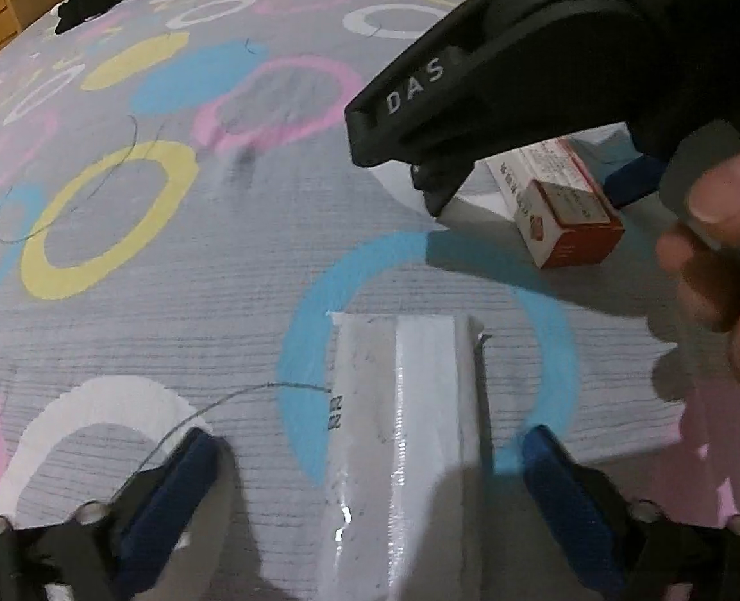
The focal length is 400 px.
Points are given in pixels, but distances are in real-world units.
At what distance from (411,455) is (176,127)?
217mm

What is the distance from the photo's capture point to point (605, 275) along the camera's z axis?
0.463ft

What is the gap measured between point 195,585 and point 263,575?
0.021 metres

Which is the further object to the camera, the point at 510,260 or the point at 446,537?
the point at 510,260

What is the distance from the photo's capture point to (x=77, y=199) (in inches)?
6.65

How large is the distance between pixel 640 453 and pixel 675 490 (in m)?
0.022

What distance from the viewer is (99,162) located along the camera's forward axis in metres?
0.185

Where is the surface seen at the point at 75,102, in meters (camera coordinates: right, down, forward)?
(-0.257, -0.179, 0.242)

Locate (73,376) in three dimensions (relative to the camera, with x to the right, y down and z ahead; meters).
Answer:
(-0.113, 0.027, 0.116)

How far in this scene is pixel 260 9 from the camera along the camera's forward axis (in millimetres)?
322

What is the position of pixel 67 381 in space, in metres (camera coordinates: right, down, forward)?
(-0.115, 0.029, 0.115)

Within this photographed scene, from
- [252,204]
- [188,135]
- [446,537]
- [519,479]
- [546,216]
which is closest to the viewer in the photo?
[446,537]

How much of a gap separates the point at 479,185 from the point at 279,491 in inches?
5.73

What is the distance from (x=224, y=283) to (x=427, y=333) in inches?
3.04

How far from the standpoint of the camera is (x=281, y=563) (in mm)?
87

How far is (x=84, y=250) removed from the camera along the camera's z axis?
149 millimetres

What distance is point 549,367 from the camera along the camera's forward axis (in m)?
0.120

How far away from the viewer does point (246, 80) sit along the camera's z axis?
8.81 inches

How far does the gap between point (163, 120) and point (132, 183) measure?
61 mm

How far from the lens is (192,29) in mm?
304

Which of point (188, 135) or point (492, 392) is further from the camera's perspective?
point (188, 135)

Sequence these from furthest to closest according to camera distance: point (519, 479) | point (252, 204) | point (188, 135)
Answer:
point (188, 135), point (252, 204), point (519, 479)
